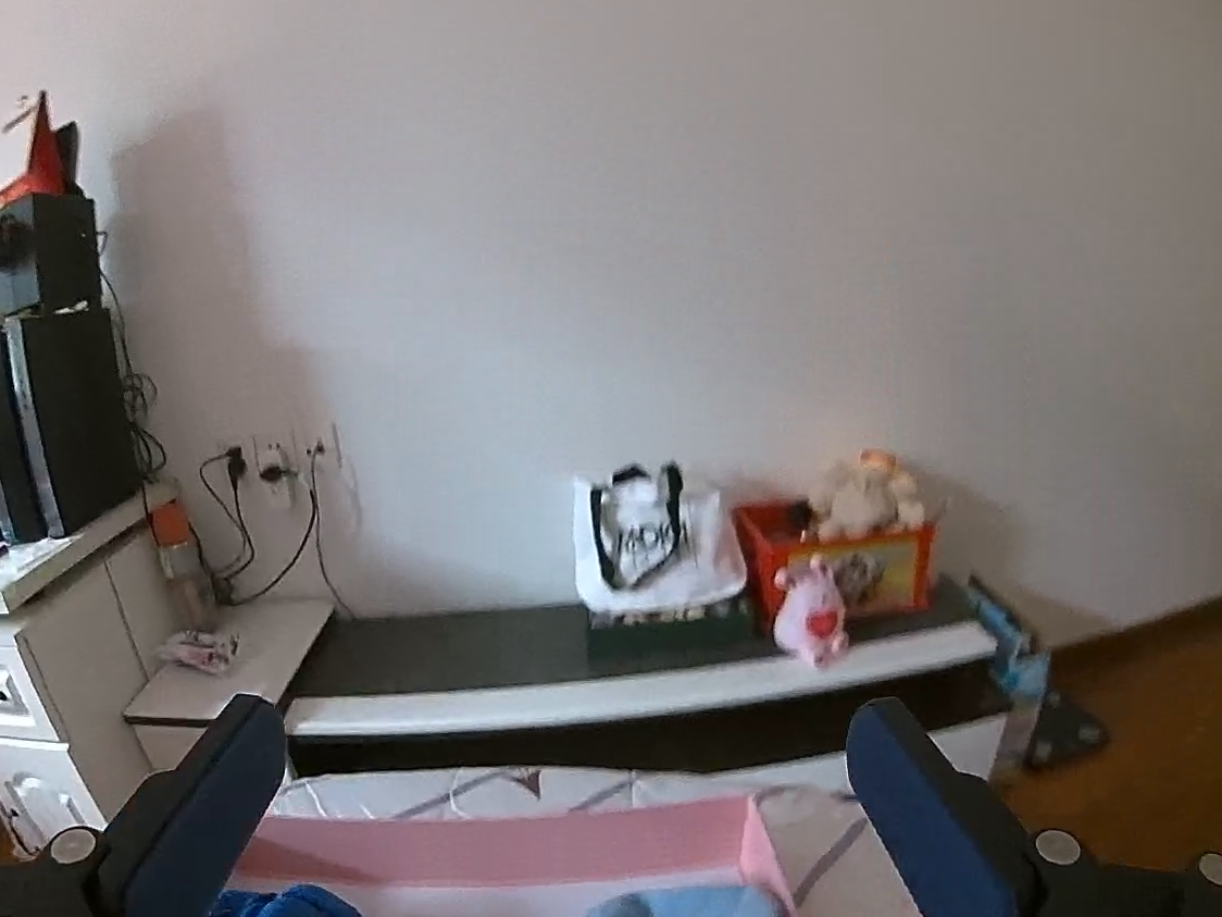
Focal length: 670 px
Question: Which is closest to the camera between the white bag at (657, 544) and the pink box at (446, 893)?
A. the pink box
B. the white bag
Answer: A

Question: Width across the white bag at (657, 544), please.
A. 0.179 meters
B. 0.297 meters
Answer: B

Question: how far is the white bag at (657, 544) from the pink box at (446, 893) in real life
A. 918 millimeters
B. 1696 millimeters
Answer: A

